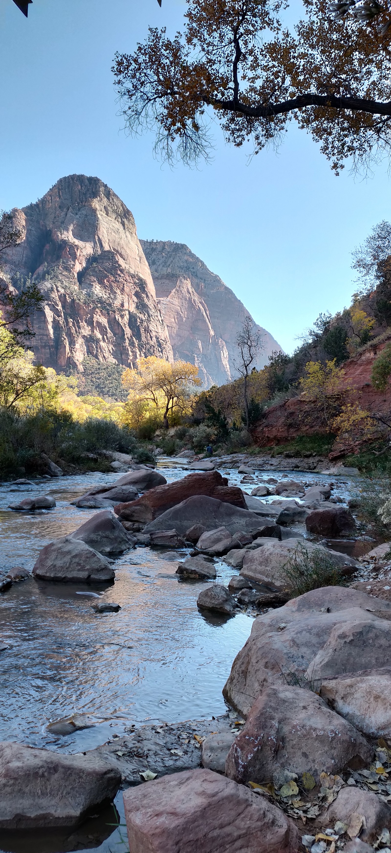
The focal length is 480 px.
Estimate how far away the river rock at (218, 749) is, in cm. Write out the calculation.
Endpoints: (228, 731), (215, 771)
True span ≈ 23.7 cm
Apparent span = √((228 − 215)² + (771 − 731)²) = 42 px
Depth = focal length × true span / apparent span = 480 × 23.7 / 42 = 270.9 cm
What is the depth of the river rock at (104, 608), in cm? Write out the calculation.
Endpoints: (91, 608), (120, 606)
True span ≈ 31.8 cm
Apparent span = √((120 − 91)² + (608 − 606)²) = 29 px
Depth = focal length × true span / apparent span = 480 × 31.8 / 29 = 526.3 cm
